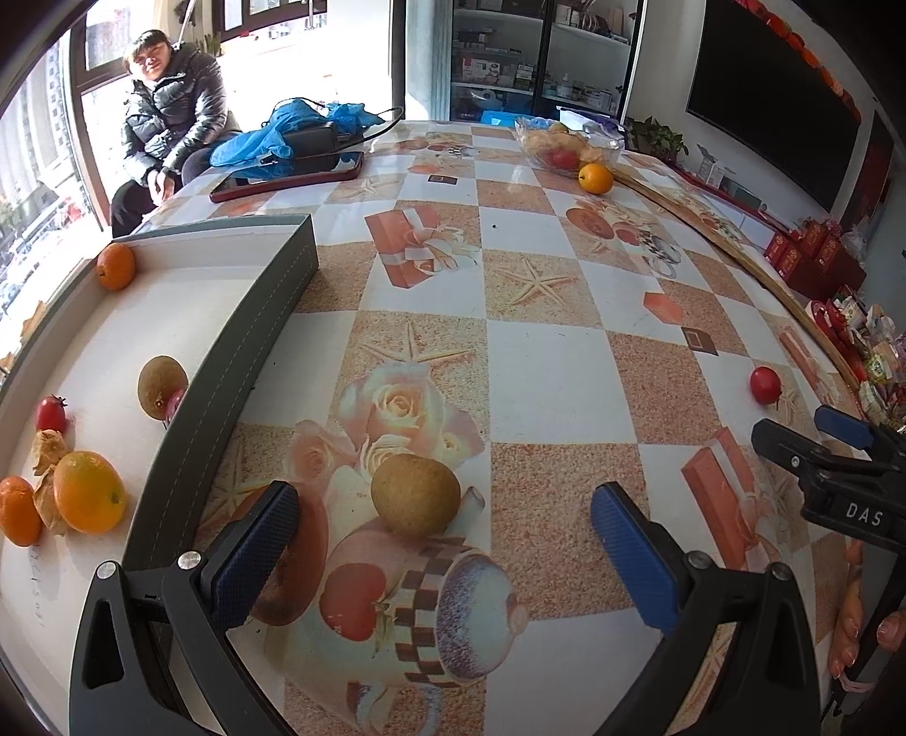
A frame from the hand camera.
**Question:** Do you know how wide the kiwi @ column 417, row 494 is? No need to be exact. Answer in a sentence.
**Answer:** That'd be about 3 cm.

**Question:** what's the real distance the kiwi @ column 417, row 494 to the phone @ column 332, row 167
No need to be exact. Tell me briefly.
**Answer:** Straight line: 32 cm.

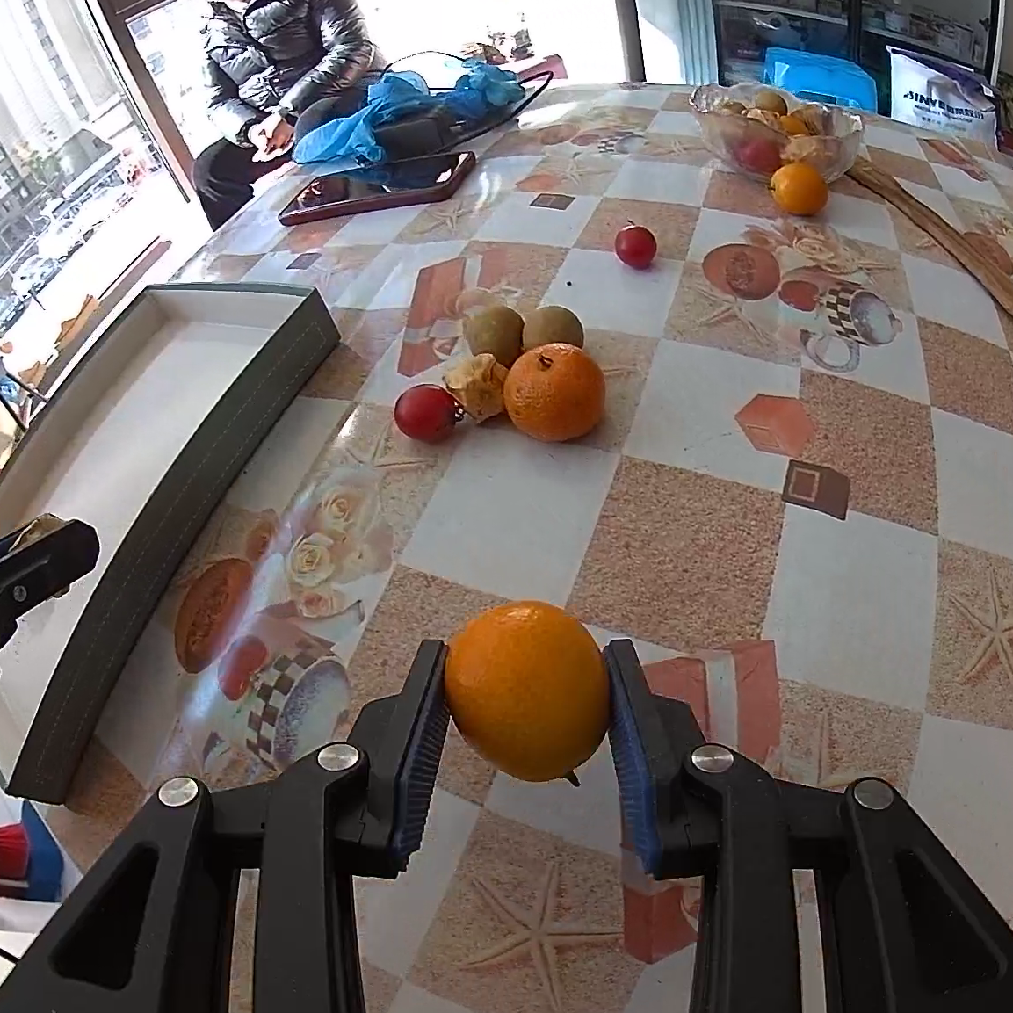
**Question:** Do you know how wide the orange @ column 523, row 675 is? No need to be exact. Answer in a sentence.
**Answer:** That'd be about 3 cm.

**Question:** what's the real distance the orange @ column 523, row 675 to the small red tomato @ column 425, row 413
No need to be exact. Tell me briefly.
**Answer:** Straight line: 13 cm.

